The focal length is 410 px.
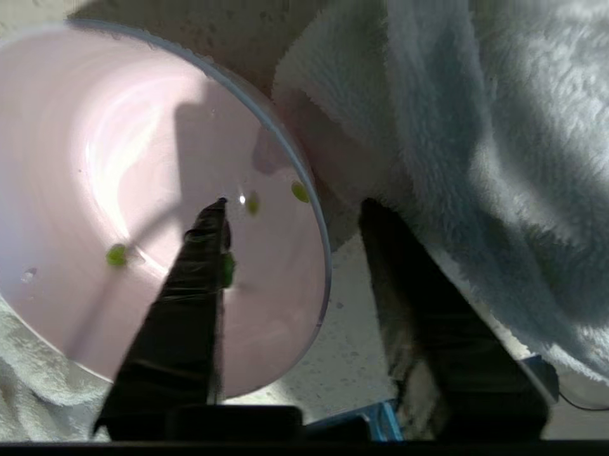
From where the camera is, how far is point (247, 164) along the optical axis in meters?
0.161

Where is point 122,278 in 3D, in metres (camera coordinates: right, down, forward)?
(-0.085, 0.024, 0.184)

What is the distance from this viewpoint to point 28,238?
154 mm

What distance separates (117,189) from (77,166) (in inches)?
0.73

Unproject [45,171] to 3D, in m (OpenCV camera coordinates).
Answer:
(-0.103, -0.023, 0.154)

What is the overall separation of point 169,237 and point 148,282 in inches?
1.00

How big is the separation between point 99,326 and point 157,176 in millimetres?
69

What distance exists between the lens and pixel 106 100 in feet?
0.491

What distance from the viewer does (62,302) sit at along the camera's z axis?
0.162m

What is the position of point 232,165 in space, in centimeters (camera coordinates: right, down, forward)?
(-2.9, -2.5, 16.4)

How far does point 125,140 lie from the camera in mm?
162

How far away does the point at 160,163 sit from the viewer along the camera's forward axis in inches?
6.55

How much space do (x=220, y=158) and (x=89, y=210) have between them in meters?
0.064

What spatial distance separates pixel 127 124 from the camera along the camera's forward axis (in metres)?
0.158

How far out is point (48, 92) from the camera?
0.436 ft

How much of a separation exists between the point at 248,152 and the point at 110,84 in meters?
0.056

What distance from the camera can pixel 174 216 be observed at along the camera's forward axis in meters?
0.178

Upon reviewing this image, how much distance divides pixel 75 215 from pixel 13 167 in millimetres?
32
